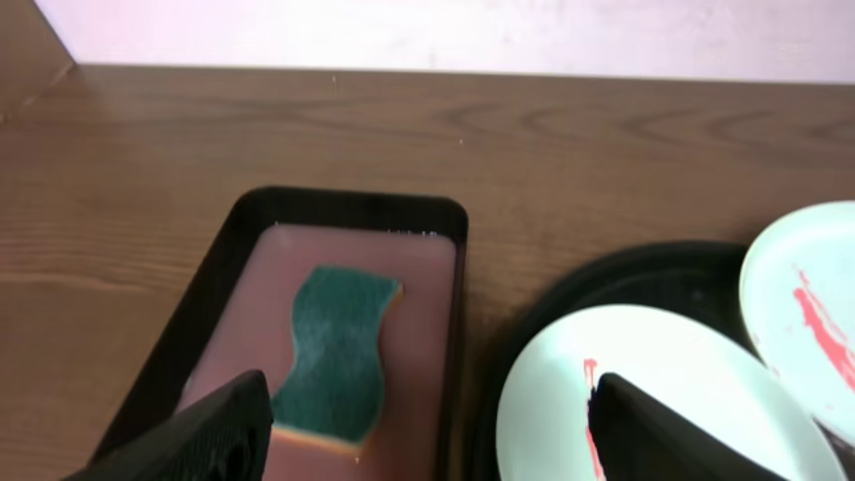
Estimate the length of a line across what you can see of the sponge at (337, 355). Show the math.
Physical span ≈ 11.5 cm
Endpoints: (317, 445), (357, 270)
Span in pixels = √((357 − 317)² + (445 − 270)²) = 180 px
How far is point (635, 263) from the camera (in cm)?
33.1
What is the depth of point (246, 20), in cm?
51.4
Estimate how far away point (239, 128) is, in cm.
48.0
